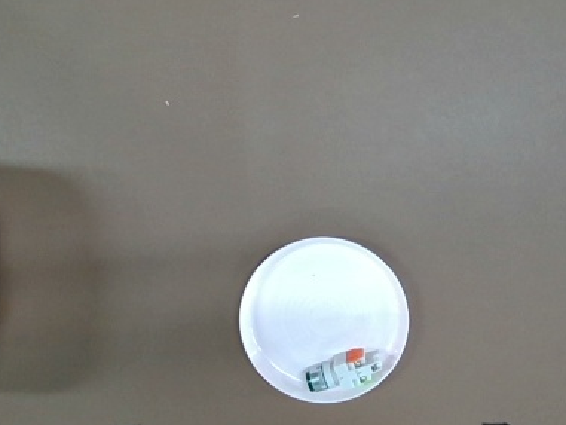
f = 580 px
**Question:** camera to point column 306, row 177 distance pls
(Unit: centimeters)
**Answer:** 63.1cm

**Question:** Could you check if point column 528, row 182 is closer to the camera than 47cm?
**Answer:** no

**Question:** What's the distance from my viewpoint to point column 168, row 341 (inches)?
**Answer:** 26.2in

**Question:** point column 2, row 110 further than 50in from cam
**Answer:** no

